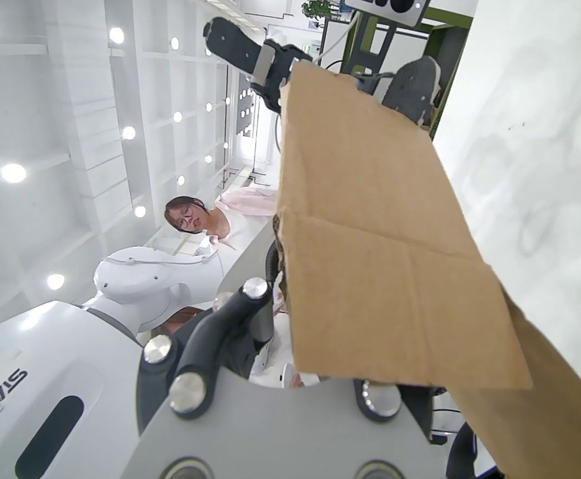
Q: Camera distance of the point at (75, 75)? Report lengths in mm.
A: 3201 mm
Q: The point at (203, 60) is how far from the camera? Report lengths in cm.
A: 546.4 cm
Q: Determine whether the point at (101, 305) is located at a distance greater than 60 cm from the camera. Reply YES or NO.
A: NO
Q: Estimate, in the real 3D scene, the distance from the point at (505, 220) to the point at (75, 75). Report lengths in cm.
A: 490.6 cm
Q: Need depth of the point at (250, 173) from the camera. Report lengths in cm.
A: 673.7 cm
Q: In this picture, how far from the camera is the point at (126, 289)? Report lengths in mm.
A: 400 mm
